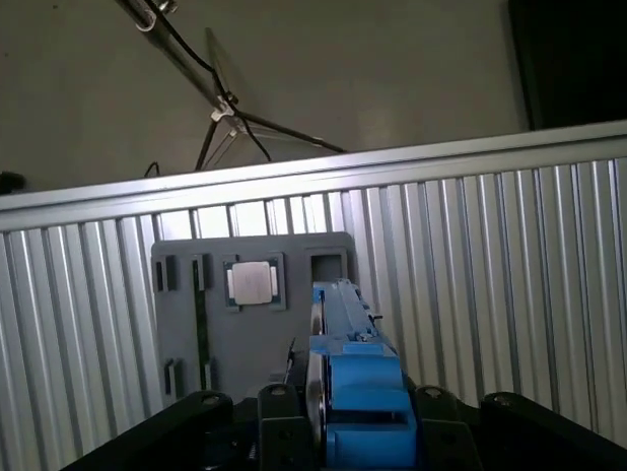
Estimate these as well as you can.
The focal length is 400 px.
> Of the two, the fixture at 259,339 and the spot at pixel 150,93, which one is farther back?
The spot at pixel 150,93.
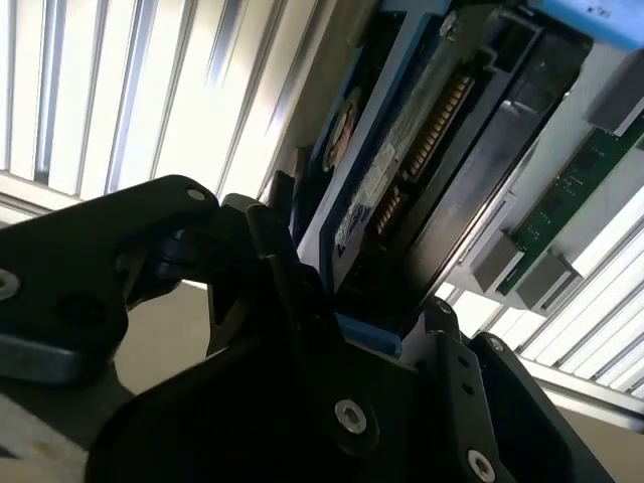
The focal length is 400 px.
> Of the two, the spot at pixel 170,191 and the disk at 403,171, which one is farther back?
The spot at pixel 170,191.
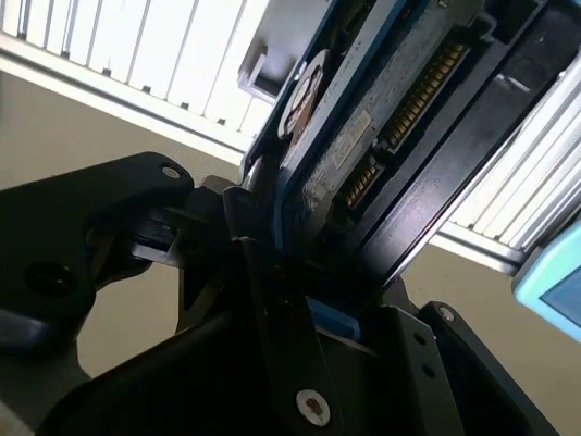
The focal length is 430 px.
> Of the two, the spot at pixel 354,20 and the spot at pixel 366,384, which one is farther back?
The spot at pixel 354,20.
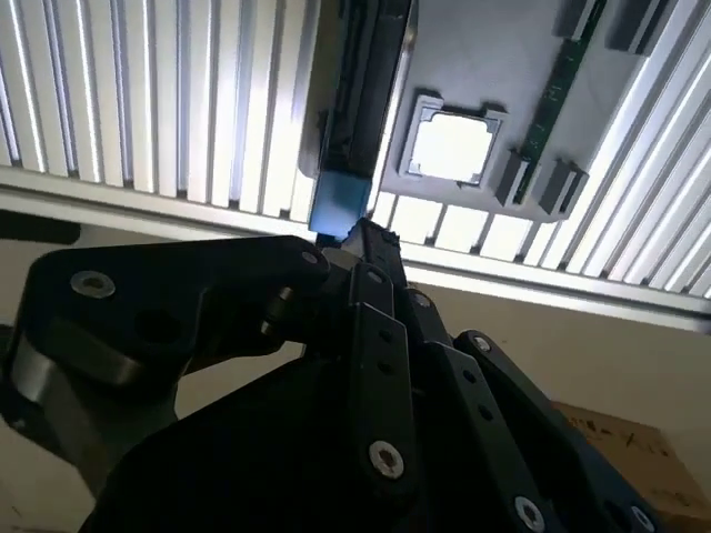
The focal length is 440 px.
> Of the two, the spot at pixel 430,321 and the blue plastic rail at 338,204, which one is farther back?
The blue plastic rail at 338,204.
